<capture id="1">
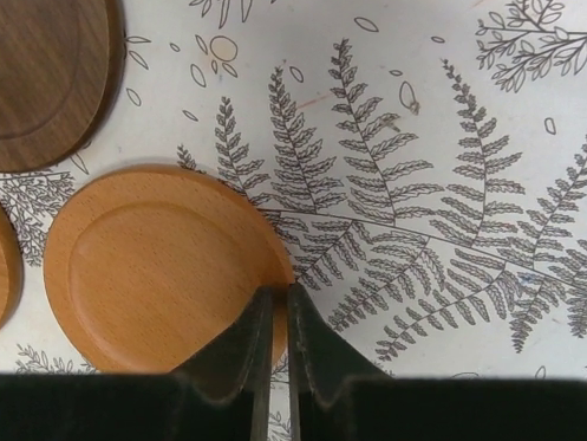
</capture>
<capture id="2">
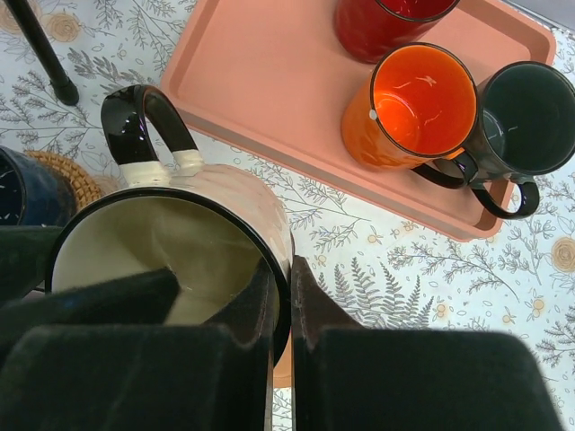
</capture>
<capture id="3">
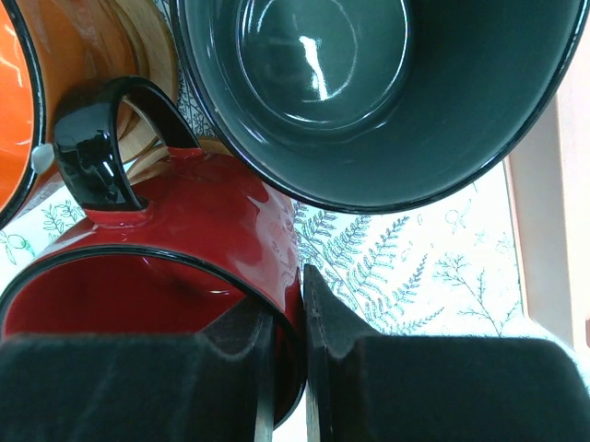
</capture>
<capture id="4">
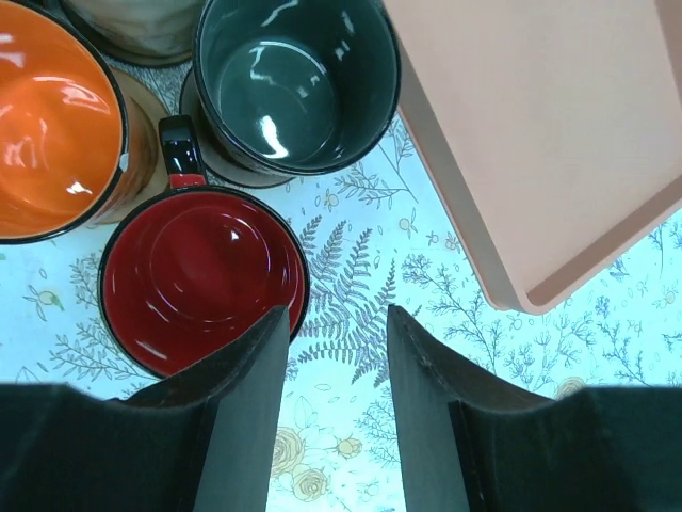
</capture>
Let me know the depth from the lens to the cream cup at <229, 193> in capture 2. 130mm.
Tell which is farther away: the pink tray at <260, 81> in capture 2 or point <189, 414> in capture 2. The pink tray at <260, 81> in capture 2.
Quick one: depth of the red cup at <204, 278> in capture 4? 224mm.
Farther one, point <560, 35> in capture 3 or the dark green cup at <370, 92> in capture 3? The dark green cup at <370, 92> in capture 3.
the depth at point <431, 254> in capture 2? 371mm.
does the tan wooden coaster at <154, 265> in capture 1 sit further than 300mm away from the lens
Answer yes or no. No.
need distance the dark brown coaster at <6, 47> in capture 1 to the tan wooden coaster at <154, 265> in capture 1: 78mm.
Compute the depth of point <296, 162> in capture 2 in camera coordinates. 326mm.
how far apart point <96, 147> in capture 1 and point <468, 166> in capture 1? 116mm.
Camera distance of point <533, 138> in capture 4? 308mm.
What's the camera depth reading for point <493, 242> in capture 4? 285mm.
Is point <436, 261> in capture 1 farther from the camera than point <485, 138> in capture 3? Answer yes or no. Yes.
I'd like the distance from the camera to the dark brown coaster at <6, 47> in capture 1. 135mm.
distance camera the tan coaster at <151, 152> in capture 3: 166mm.
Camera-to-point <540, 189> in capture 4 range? 315mm.
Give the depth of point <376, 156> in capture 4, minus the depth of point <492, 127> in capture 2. -51mm.
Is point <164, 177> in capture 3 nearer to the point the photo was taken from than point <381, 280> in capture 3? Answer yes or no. Yes.
